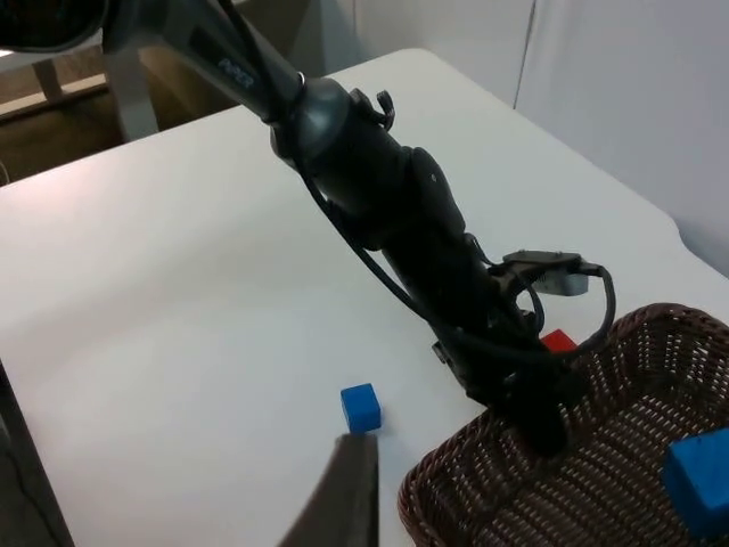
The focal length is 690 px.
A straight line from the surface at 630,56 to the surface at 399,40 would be 44.4 centimetres long.
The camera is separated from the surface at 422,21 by 102.8 centimetres.
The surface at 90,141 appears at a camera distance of 216.4 centimetres.
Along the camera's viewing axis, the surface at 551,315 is 69.4 centimetres out.
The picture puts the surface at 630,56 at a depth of 74.5 centimetres.
